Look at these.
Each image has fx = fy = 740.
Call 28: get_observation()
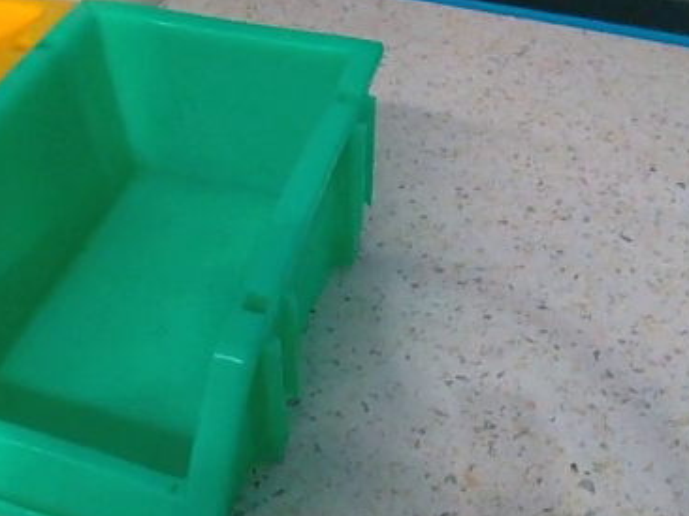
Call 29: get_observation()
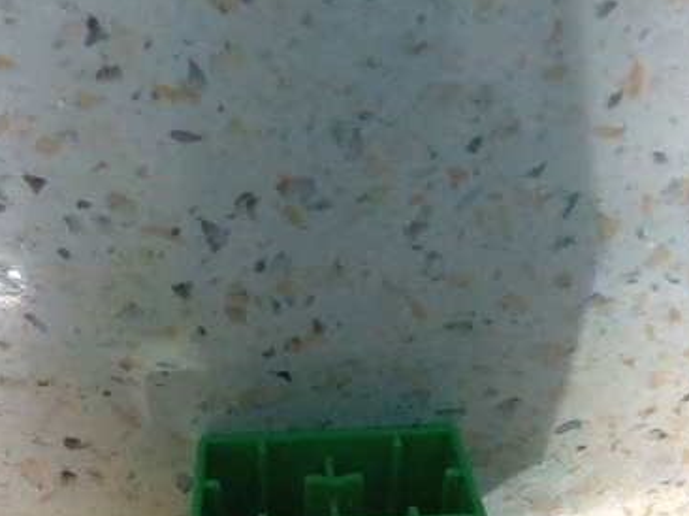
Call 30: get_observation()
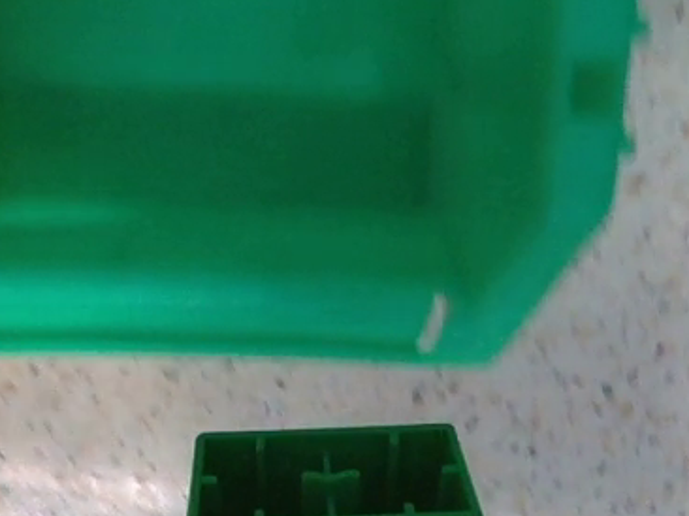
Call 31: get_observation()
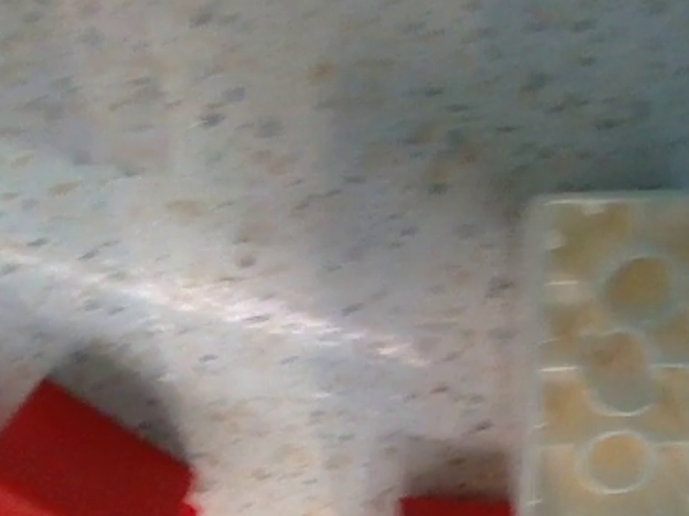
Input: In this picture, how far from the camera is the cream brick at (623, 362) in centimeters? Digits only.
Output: 12.3
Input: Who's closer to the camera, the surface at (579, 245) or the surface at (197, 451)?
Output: surface at (579, 245)
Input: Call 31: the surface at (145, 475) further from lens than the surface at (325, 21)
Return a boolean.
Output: true
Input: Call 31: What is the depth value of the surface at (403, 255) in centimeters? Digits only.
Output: 13.8
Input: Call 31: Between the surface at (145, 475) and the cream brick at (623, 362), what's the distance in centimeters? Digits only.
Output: 9.3
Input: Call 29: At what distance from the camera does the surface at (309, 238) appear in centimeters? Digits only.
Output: 7.5
